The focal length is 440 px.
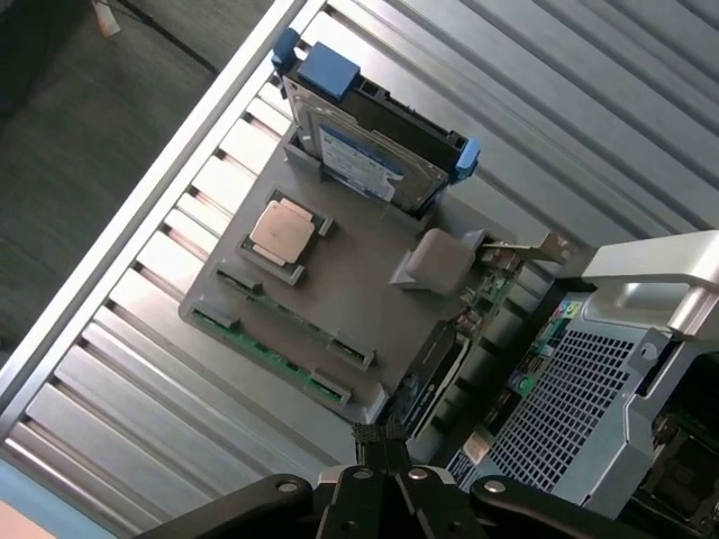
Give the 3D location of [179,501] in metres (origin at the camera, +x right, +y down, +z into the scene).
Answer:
(-0.152, 0.192, 0.371)

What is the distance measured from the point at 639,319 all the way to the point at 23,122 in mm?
1540

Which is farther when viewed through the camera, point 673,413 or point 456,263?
point 673,413

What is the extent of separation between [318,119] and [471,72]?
0.205 meters

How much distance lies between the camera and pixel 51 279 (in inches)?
47.35

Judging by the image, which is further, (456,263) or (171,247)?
(171,247)

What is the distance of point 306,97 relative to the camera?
23.7 centimetres

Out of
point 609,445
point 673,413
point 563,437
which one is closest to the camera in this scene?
point 609,445

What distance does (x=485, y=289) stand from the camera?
33.3cm

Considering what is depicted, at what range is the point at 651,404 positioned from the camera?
229 mm

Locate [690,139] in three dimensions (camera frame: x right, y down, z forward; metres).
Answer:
(0.301, -0.122, 0.396)

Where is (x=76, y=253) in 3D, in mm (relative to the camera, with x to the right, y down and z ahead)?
(-775, -59, 1207)

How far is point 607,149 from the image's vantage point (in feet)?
1.289

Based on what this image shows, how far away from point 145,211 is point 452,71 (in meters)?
0.296

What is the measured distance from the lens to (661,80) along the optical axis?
1.303 feet

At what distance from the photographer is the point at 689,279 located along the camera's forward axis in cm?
22.8

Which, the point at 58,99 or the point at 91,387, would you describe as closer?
the point at 91,387

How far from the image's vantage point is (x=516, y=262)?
300mm

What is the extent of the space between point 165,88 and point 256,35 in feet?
3.346

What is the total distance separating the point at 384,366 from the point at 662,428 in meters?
0.234

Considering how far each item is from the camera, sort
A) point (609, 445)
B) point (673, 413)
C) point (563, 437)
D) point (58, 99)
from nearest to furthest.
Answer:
1. point (609, 445)
2. point (563, 437)
3. point (673, 413)
4. point (58, 99)

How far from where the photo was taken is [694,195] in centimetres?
39.4

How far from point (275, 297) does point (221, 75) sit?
200 millimetres
